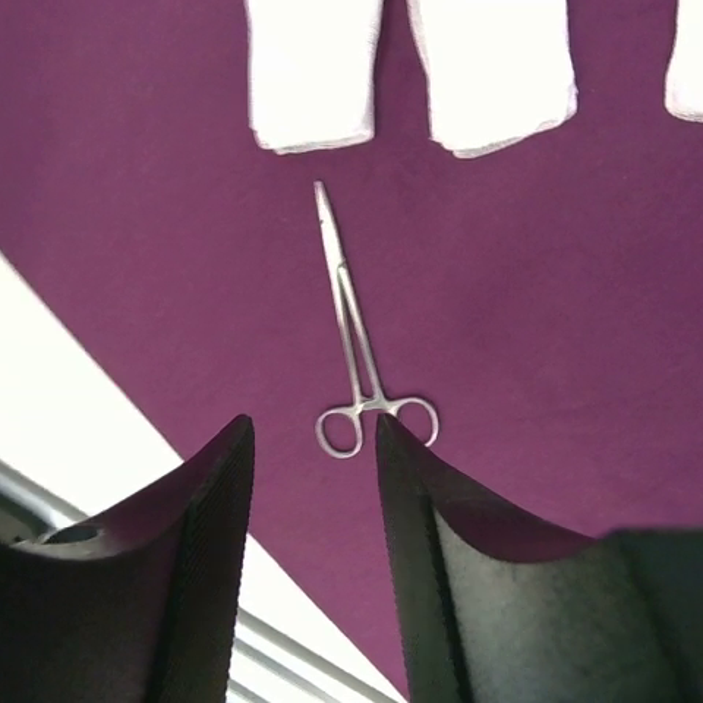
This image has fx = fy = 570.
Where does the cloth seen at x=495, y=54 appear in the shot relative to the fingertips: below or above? above
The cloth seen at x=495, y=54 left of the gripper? nope
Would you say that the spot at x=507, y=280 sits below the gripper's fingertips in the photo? nope
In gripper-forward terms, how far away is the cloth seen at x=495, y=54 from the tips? 13.0 centimetres
